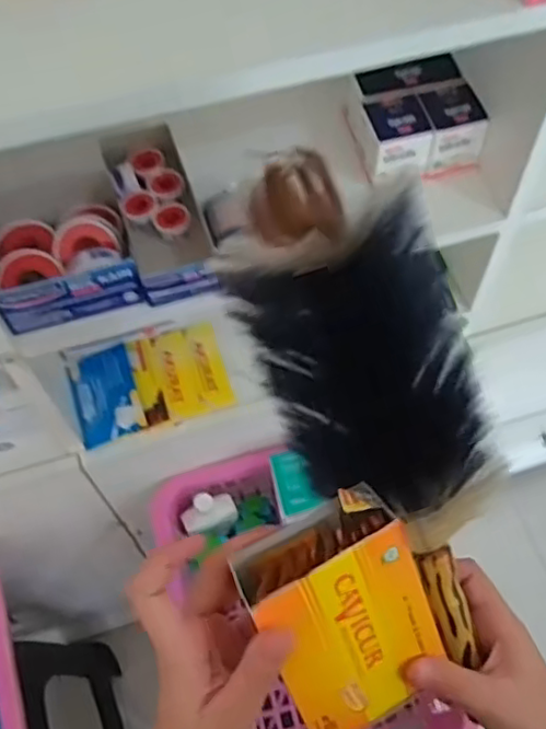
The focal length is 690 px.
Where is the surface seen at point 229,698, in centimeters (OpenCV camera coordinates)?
(-2.0, 15.5, 30.9)

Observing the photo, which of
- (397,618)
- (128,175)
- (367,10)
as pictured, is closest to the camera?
(397,618)

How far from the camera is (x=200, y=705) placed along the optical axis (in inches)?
12.28

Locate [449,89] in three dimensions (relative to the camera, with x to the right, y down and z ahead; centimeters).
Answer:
(17.0, -25.9, 68.5)

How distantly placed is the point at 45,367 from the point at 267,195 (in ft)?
1.94

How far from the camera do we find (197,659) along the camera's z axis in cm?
32.0

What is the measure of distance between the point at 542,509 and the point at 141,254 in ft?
5.60

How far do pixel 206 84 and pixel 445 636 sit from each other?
525 mm

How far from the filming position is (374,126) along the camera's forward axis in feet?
2.20

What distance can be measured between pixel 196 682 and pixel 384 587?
100 mm

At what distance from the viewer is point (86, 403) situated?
0.83 m

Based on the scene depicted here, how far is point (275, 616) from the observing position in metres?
0.31

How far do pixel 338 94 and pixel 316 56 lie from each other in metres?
0.11

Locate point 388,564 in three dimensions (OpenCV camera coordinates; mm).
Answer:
(57, 97, 325)

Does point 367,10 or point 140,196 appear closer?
point 367,10

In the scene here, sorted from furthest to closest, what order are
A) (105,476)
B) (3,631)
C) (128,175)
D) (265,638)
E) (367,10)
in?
(105,476)
(3,631)
(128,175)
(367,10)
(265,638)

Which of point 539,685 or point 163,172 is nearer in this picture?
point 539,685

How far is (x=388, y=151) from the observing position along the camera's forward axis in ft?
2.21

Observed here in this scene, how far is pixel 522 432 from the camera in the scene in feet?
4.09

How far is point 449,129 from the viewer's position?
2.214 feet

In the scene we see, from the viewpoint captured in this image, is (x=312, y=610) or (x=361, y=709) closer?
(x=312, y=610)

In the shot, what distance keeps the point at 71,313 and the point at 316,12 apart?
34.0cm

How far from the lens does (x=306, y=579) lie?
312 mm
